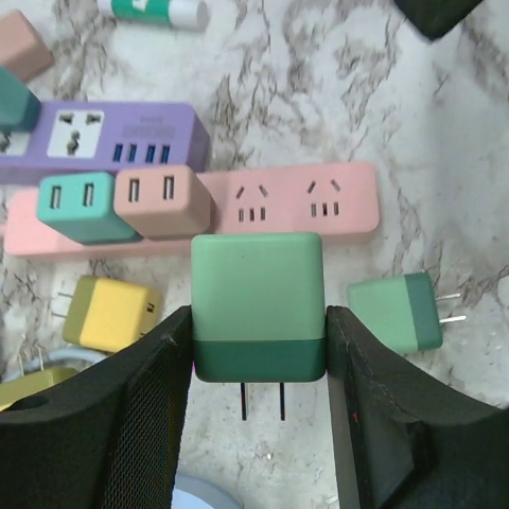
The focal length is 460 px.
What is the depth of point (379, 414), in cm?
7.0
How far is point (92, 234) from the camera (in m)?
0.249
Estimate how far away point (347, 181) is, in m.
0.264
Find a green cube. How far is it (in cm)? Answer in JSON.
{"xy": [258, 297], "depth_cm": 13.4}
